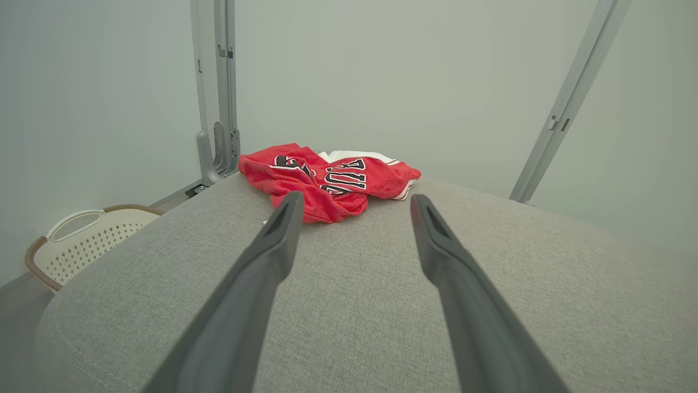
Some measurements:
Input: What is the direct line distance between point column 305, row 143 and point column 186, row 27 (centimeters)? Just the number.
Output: 43.9
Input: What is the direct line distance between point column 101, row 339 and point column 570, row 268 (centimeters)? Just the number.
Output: 48.5
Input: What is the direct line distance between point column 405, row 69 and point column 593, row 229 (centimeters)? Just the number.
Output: 54.7
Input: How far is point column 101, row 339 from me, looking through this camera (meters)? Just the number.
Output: 0.197
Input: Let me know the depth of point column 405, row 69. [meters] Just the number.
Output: 0.718
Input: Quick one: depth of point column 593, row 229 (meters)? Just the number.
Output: 0.438
